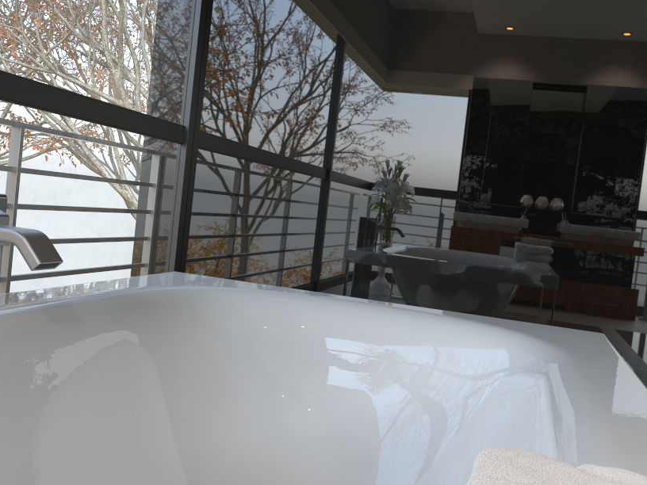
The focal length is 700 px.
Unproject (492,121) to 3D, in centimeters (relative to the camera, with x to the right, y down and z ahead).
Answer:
(76, -55, 315)

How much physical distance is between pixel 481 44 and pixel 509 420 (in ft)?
6.90

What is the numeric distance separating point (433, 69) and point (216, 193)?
1.22 m

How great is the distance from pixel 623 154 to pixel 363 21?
52.1 inches

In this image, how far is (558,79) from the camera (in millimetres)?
3067

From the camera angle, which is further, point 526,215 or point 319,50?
point 319,50

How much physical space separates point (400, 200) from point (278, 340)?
1.47 meters

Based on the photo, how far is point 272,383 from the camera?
1925 mm

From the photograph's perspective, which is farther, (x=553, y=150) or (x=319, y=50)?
(x=319, y=50)

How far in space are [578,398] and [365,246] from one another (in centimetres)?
219

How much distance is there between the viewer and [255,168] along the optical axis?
346cm

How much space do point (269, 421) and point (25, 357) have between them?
28.7 inches

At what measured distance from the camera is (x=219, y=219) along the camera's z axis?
352 centimetres

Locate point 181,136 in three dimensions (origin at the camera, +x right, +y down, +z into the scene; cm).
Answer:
(-69, -52, 347)

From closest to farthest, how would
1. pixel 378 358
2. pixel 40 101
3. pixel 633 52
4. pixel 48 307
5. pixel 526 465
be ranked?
pixel 526 465 < pixel 48 307 < pixel 378 358 < pixel 40 101 < pixel 633 52

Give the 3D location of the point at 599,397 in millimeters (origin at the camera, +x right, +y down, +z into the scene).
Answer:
(460, 259, 1162)

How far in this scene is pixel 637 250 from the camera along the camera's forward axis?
9.82 feet

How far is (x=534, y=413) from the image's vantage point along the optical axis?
50.6 inches

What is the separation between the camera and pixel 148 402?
1680mm

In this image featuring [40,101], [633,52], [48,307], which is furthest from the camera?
[633,52]

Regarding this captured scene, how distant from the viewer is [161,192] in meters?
7.16

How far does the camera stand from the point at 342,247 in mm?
3349
